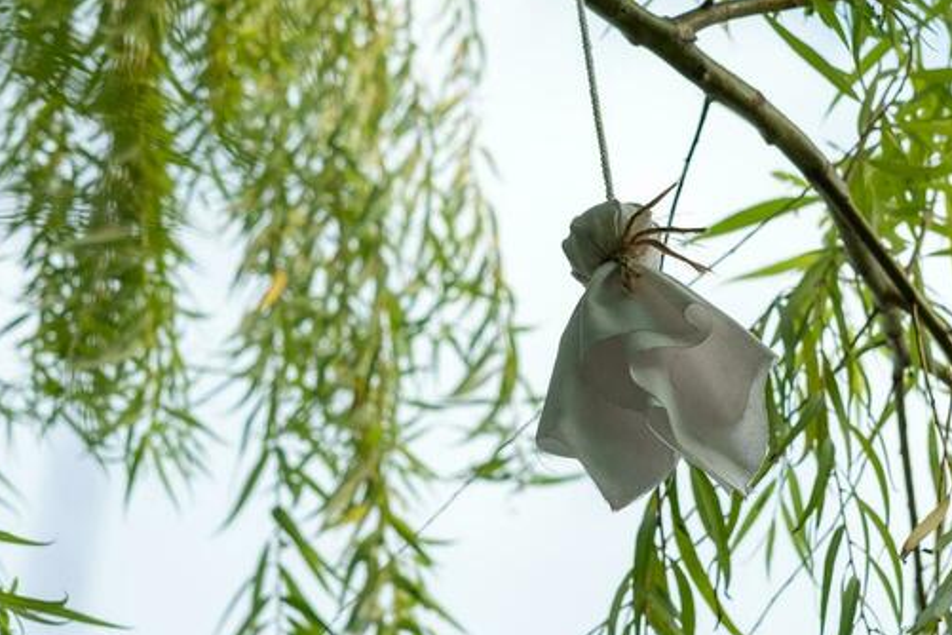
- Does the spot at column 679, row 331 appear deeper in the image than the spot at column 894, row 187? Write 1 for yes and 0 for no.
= 0
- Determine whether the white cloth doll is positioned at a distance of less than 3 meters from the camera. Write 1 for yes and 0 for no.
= 1
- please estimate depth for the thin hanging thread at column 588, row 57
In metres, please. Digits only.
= 1.70
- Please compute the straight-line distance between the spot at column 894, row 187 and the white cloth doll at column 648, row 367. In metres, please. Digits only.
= 0.37
